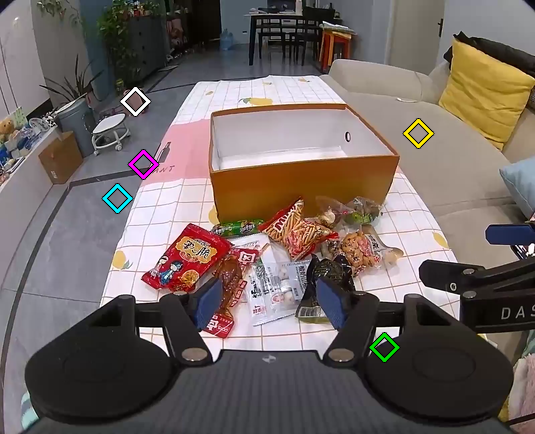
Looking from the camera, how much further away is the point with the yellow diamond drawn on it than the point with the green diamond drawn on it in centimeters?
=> 59.5 cm
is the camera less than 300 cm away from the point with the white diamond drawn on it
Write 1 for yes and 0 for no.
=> 1
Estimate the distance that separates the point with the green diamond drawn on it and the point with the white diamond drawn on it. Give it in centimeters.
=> 225.2 cm
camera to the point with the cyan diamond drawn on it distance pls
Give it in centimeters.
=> 105.8 cm
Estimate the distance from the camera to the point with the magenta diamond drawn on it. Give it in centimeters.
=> 124.0 cm
